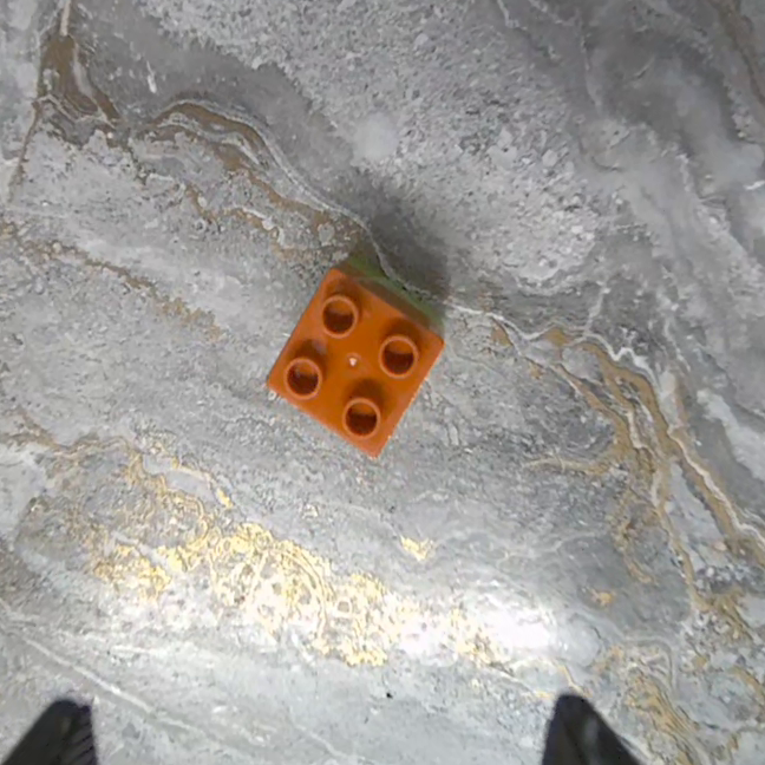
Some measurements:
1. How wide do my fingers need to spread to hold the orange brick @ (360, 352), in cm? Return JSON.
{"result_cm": 3.2}
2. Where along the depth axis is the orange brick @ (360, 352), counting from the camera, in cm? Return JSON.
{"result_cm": 18.5}
